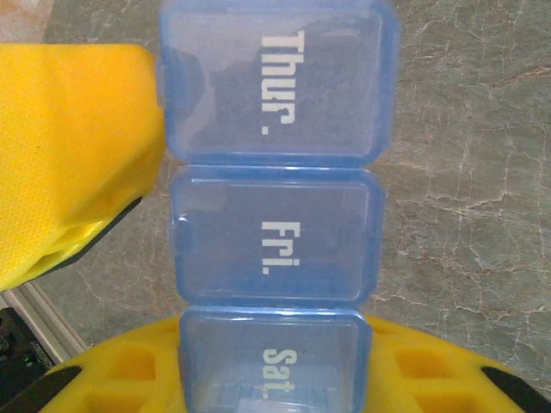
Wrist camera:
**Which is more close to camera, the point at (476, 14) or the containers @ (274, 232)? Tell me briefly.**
The containers @ (274, 232) sits closer.

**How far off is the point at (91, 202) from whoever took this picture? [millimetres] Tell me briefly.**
I'd say 60 mm.

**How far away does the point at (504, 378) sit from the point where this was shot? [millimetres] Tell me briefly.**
60 mm from the camera.

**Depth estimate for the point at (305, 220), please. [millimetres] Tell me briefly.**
The point at (305, 220) sits about 62 mm away.

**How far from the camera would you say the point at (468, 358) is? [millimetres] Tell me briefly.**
67 mm, roughly.

